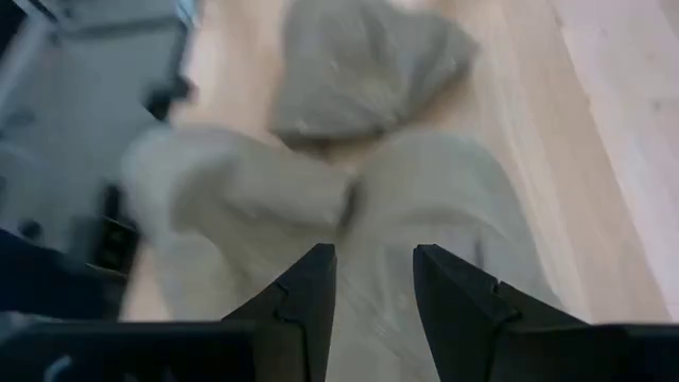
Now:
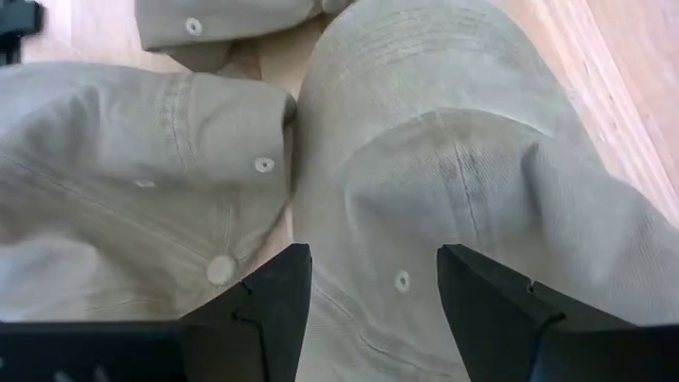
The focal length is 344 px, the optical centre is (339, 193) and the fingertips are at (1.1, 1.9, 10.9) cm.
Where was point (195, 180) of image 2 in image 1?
[285, 217]
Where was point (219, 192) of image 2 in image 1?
[295, 228]
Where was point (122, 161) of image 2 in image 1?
[245, 198]
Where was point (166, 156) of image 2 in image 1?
[273, 199]
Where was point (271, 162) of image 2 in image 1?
[332, 215]
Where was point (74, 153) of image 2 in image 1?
[218, 188]
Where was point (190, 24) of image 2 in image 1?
[300, 125]
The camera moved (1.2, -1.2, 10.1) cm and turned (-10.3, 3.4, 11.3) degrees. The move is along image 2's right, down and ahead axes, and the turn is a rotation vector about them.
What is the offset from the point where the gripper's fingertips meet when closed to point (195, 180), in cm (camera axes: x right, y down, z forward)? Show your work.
Same point in image 1: (285, 217)
Lens distortion: small
Corrected for the turn = (285, 217) rotated by (10.3, -3.4, -11.3) degrees = (264, 168)
Shift in x = 264 - 195 = 69 px
Pixels from centre = 264 - 339 = -75 px
Depth = (focal length * move right - pixels from centre * move ahead) / shift = (344 * 1.2 - (-75) * 10.1) / 69 = (412.8 - (-757.5)) / 69 = 1170.3 / 69 = 17.0 cm
Right of the camera = (x - centre x) * depth / focal length = (195 - 339) * 17.0 / 344 = -7.1 cm
Down from the camera = (y - centre y) * depth / focal length = (180 - 193) * 17.0 / 344 = -0.6 cm
Offset = (right, down, depth) - fingertips = (-7.1, -0.6, 17.0) - (1.1, 1.9, 10.9) = (-8.2, -2.5, 6.1) cm
Between the fingers? no
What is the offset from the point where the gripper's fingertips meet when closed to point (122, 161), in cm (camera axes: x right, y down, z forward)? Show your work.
Same point in image 1: (245, 198)
Lens distortion: small
Corrected for the turn = (245, 198) rotated by (10.3, -3.4, -11.3) degrees = (219, 157)
Shift in x = 219 - 122 = 97 px
Pixels from centre = 219 - 339 = -120 px
Depth = (focal length * move right - pixels from centre * move ahead) / shift = (344 * 1.2 - (-120) * 10.1) / 97 = (412.8 - (-1212)) / 97 = 1624.8 / 97 = 16.8 cm
Right of the camera = (x - centre x) * depth / focal length = (122 - 339) * 16.8 / 344 = -10.6 cm
Down from the camera = (y - centre y) * depth / focal length = (161 - 193) * 16.8 / 344 = -1.6 cm
Offset = (right, down, depth) - fingertips = (-10.6, -1.6, 16.8) - (1.1, 1.9, 10.9) = (-11.7, -3.5, 5.9) cm
Between the fingers? no
